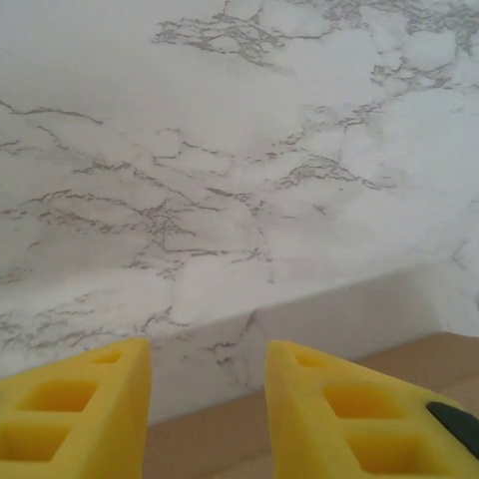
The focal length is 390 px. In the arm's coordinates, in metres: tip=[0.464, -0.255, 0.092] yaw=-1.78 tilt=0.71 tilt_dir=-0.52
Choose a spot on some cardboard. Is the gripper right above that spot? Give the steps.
Cardboard: pixel (222, 441)
Spot straight below the gripper: (164, 333)
Error right in the picture ≈ 0.017 m
Error up in the picture ≈ -0.035 m
Picture right, in the arm's axes = (cos(yaw), sin(yaw)) = (cos(-1.78), sin(-1.78)) = (-0.208, -0.978)
Picture up, in the arm's axes = (-sin(yaw), cos(yaw)) = (0.978, -0.208)
Move = error right × picture right + error up × picture up = 0.017 × (-0.208, -0.978) + (-0.035) × (0.978, -0.208) = (-0.038, -0.009) m
New position = tip + move = (0.464, -0.255) + (-0.038, -0.009) = (0.426, -0.264) m
Distance to move = √((-0.038)² + (-0.009)²) = 0.039 m
Lined up (within 0.02 m)? 0.039 ≥ 0.02, so no
